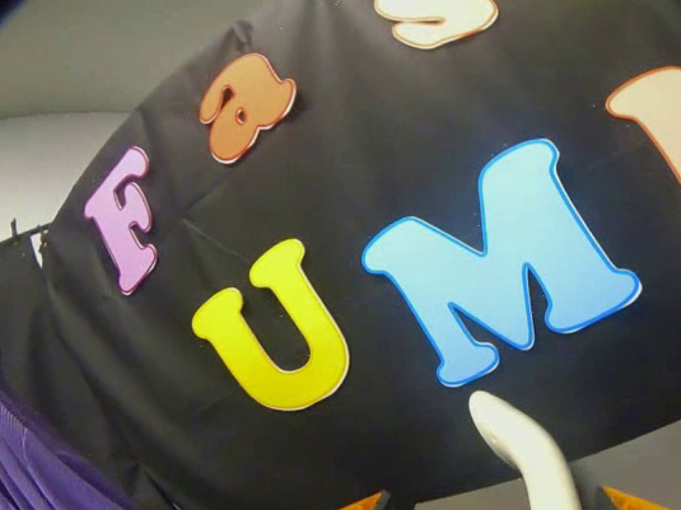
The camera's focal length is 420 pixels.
Depth to the spot at (439, 290), please.
=> 59.3 centimeters or so.
Depth to the spot at (239, 168), please.
=> 74.9 centimeters or so.
Depth to the spot at (630, 365), please.
=> 46.4 centimeters or so.
Depth to the spot at (374, 327), please.
=> 64.5 centimeters or so.
Depth to the spot at (551, 19), please.
=> 51.2 centimeters or so.
Depth to the spot at (498, 344), please.
=> 55.3 centimeters or so.
I want to know how far the spot at (301, 225) is from the spot at (551, 19).
=> The distance is about 56.3 centimeters.
What is the depth value of the spot at (301, 225)?
=> 69.8 centimeters.
